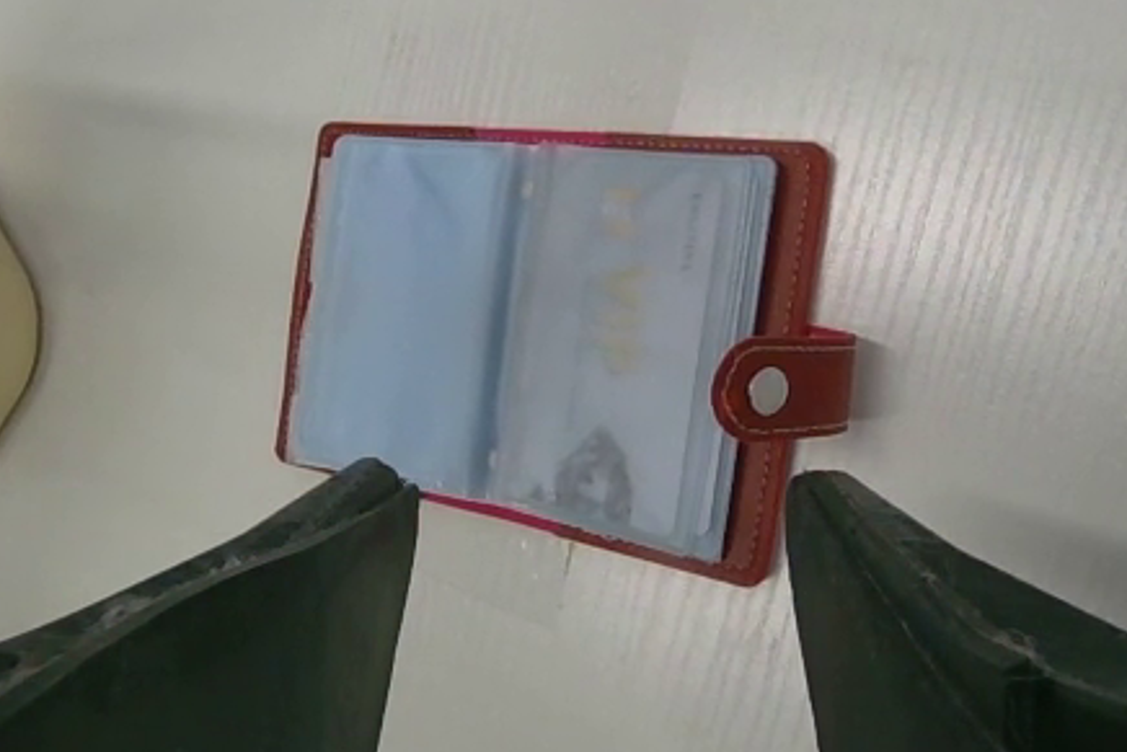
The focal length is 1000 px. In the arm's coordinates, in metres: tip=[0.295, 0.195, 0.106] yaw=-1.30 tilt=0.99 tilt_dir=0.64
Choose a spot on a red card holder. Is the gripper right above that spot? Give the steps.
Red card holder: at (784, 378)
Spot straight below the gripper: (823, 460)
Offset right in the image ≈ 0.004 m
Offset up in the image ≈ 0.019 m
Image right, in the arm's axes = (cos(yaw), sin(yaw)) = (cos(-1.30), sin(-1.30)) = (0.267, -0.964)
Image up, in the arm's axes = (-sin(yaw), cos(yaw)) = (0.964, 0.267)
Move = offset right × image right + offset up × image up = 0.004 × (0.267, -0.964) + 0.019 × (0.964, 0.267) = (0.019, 0.001) m
New position = tip + move = (0.295, 0.195) + (0.019, 0.001) = (0.314, 0.196) m
Length of the move = √(0.019² + 0.001²) = 0.019 m
Lined up (within 0.02 m)? 0.019 < 0.02, so yes
